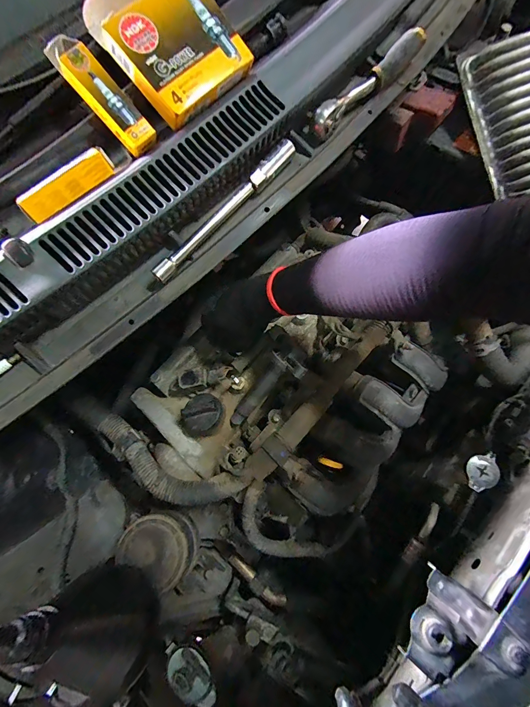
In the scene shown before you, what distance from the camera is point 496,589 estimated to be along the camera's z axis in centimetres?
34.4

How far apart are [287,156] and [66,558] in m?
0.571

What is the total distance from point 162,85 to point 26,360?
28.6 cm

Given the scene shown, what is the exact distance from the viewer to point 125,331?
318 mm

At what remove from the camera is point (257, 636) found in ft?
1.354

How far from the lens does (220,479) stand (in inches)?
16.40

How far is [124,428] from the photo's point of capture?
0.453m

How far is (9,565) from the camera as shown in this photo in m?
0.406

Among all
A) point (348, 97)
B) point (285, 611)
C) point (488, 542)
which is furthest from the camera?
point (285, 611)

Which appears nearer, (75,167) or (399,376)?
(75,167)

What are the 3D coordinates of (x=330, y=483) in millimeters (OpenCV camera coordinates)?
(92, 185, 465)

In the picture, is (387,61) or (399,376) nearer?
(387,61)

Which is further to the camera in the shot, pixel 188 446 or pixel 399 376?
pixel 399 376

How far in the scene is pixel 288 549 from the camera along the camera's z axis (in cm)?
44.1

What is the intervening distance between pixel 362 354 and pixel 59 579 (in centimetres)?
49.8

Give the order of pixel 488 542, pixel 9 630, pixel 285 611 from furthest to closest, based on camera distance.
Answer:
pixel 285 611
pixel 488 542
pixel 9 630

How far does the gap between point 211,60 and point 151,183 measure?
12.9 centimetres

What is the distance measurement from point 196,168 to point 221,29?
0.130m

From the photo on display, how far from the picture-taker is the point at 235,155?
32.4cm

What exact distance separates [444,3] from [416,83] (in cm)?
13.4

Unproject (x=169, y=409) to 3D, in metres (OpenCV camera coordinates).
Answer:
(-0.142, 0.084, 0.490)

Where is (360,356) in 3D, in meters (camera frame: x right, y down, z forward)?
(0.135, 0.004, 0.467)

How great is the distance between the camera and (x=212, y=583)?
515mm
